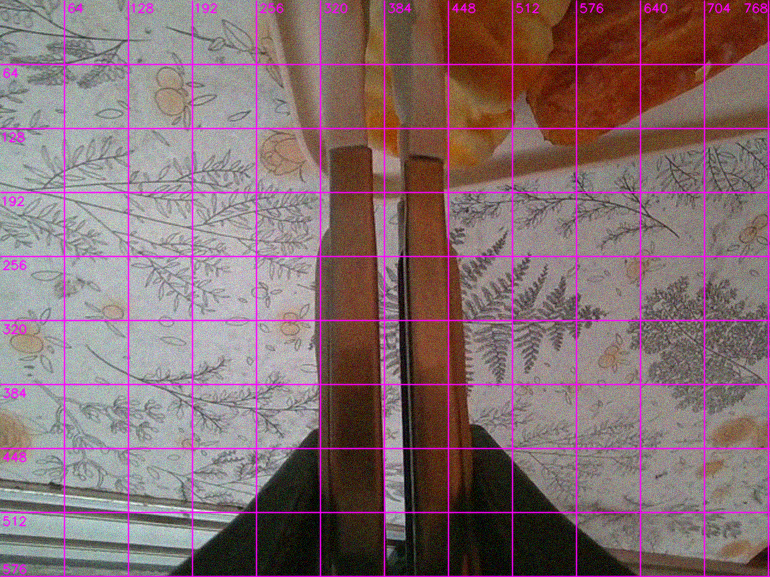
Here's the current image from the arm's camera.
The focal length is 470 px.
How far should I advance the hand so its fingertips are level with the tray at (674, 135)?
137 mm along the approach axis.
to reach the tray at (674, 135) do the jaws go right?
yes
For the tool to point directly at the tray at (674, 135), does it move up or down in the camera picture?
Move the hand up.
